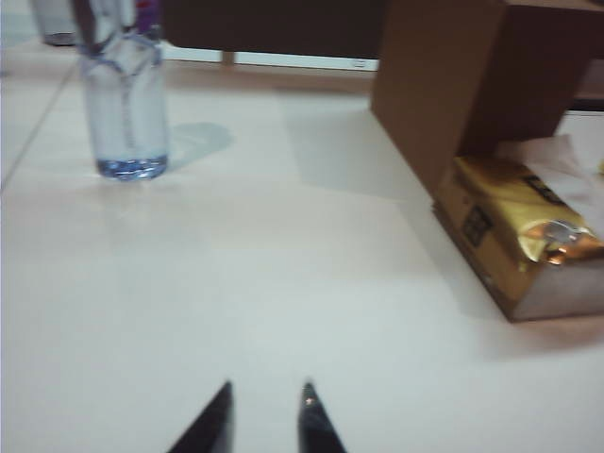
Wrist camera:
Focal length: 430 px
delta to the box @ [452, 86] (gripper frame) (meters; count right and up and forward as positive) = [0.130, 0.006, 0.323]
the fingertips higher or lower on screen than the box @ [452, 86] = lower
